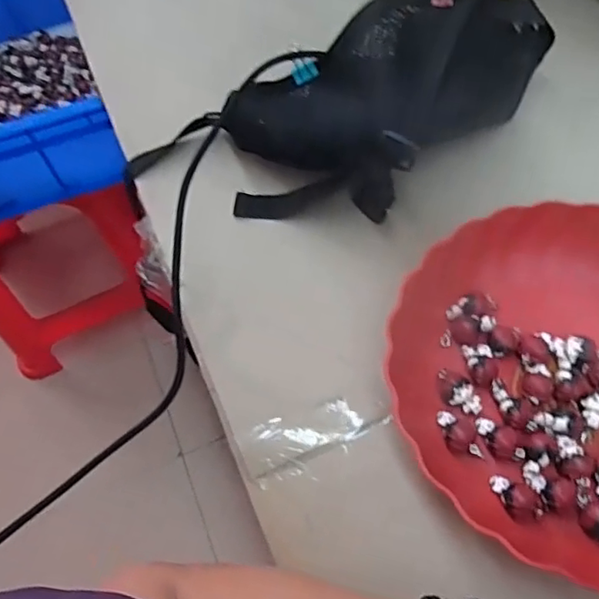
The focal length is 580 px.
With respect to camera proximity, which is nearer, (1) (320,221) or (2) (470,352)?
(2) (470,352)

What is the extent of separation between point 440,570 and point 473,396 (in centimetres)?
10.8

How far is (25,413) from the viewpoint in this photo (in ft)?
4.026

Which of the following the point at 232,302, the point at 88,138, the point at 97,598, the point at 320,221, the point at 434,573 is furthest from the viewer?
the point at 88,138

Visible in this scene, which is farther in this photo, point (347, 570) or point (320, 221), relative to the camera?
point (320, 221)

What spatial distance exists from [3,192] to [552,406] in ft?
2.365

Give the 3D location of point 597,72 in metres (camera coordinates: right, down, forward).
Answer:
(0.297, -0.224, 0.565)

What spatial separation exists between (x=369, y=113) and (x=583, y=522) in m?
0.306

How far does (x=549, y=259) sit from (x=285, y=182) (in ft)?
0.717

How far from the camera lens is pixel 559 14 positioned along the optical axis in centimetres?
59.2

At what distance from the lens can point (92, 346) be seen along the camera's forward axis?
1.198 metres

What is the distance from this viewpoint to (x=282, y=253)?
451mm

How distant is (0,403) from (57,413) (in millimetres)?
110

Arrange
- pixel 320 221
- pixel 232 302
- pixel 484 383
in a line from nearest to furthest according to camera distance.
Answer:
pixel 484 383 < pixel 232 302 < pixel 320 221

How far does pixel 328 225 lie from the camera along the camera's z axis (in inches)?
18.37

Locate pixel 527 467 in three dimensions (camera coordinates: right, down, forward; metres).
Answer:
(0.141, 0.104, 0.346)

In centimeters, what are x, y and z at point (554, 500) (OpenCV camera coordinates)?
(15.1, 11.9, 33.0)

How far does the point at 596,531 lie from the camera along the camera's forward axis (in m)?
0.323

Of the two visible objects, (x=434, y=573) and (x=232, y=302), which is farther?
(x=232, y=302)

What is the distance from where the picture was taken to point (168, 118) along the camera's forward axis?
50.2cm

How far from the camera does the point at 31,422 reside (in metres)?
1.229

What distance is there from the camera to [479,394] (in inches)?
14.75

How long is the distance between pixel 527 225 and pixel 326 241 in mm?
152
